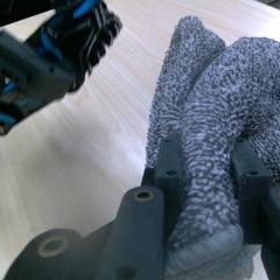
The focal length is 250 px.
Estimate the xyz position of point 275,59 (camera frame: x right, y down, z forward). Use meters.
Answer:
(0.058, -0.035, 0.101)

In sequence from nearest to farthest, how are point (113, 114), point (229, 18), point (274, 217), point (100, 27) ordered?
point (274, 217) → point (100, 27) → point (113, 114) → point (229, 18)

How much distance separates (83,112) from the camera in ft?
1.004

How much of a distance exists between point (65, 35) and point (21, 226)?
0.524 ft

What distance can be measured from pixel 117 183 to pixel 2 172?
0.387 feet

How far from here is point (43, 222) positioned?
22.7 cm

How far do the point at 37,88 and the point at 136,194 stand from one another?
9.9 cm

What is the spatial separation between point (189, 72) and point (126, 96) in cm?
19.6

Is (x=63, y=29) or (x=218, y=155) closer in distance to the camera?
(x=218, y=155)

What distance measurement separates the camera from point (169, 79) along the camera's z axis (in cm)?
12.9

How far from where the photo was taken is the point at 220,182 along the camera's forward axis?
78 mm

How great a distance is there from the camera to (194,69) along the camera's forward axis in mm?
121

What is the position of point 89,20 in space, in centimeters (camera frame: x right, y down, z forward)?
(-3.0, -7.3, 16.0)

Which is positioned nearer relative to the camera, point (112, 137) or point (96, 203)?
point (96, 203)

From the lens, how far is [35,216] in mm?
231

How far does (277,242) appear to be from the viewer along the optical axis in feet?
0.199

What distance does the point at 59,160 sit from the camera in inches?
10.51
